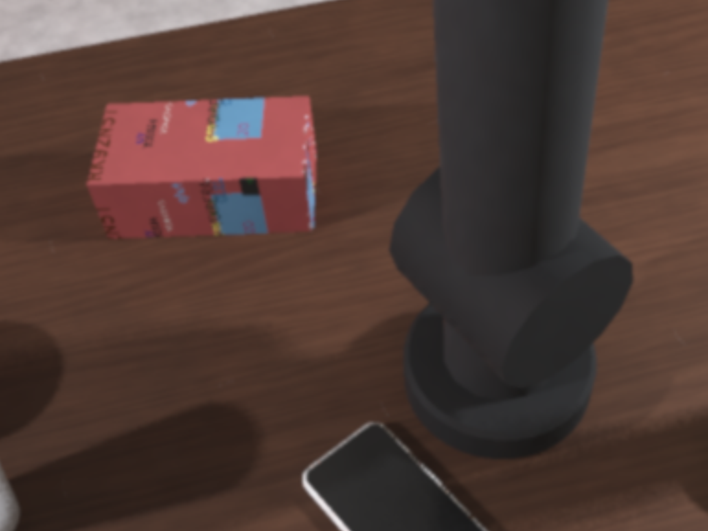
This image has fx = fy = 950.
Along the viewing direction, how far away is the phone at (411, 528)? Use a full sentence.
The z-distance from the camera to the phone at (411, 528) is 61.5 cm.

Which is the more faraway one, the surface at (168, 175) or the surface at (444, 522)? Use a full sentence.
Between the surface at (168, 175) and the surface at (444, 522), the object deeper in the scene is the surface at (168, 175).

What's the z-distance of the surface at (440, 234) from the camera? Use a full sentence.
Along the camera's viewing axis, the surface at (440, 234) is 56.5 cm out.

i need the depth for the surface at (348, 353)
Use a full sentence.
From the lens, the surface at (348, 353) is about 71.5 cm away.

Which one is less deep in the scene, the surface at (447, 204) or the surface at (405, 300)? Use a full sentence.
Between the surface at (447, 204) and the surface at (405, 300), the one that comes first in depth is the surface at (447, 204).

